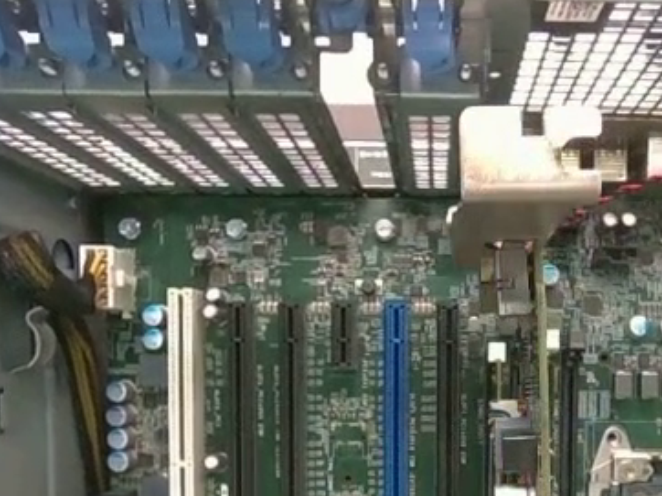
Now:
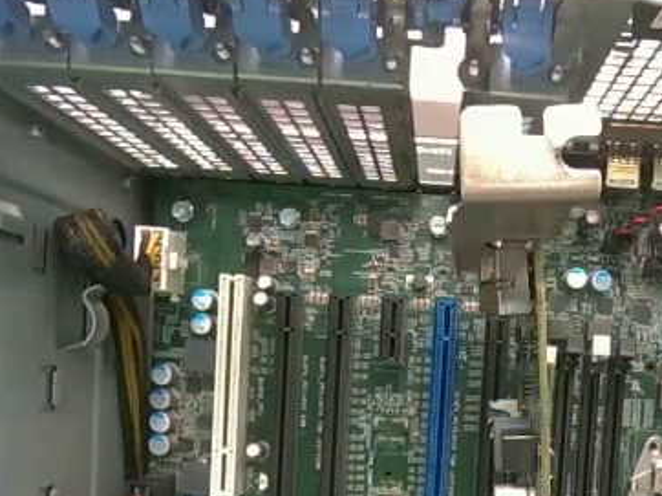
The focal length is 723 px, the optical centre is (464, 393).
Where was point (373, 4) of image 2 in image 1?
[276, 13]
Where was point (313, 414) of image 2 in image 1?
[270, 423]
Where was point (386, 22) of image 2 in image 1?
[294, 31]
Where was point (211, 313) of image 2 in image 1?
[162, 328]
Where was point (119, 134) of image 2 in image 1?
[52, 155]
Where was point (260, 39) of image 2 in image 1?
[165, 54]
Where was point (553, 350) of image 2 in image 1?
[507, 347]
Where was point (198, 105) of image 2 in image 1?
[120, 123]
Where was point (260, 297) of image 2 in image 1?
[210, 309]
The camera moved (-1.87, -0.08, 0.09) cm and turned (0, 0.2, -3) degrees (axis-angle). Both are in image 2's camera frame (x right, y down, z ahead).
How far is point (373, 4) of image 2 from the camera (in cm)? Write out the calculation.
Match in image 1: (276, 13)
Lens distortion: small
With the camera's turn undone = (276, 13) rotated by (0, -0.2, 3) degrees = (293, 3)
Disparity in x = 293 - 373 = -80 px
Pixels from centre = 293 - 464 = -171 px
Depth = (focal length × move right - pixels from centre × move ahead) / disparity = (723 × (-1.87) - (-171) × 0.09) / (-80) = (-1352.01 - (-15.39)) / (-80) = -1336.62 / (-80) = 16.7 cm
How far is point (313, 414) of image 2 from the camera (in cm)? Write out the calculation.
Match in image 1: (270, 423)
Lens distortion: small
With the camera's turn undone = (270, 423) rotated by (0, -0.2, 3) degrees = (266, 413)
Disparity in x = 266 - 313 = -47 px
Pixels from centre = 266 - 464 = -198 px
Depth = (focal length × move right - pixels from centre × move ahead) / disparity = (723 × (-1.87) - (-198) × 0.09) / (-47) = (-1352.01 - (-17.82)) / (-47) = -1334.19 / (-47) = 28.4 cm
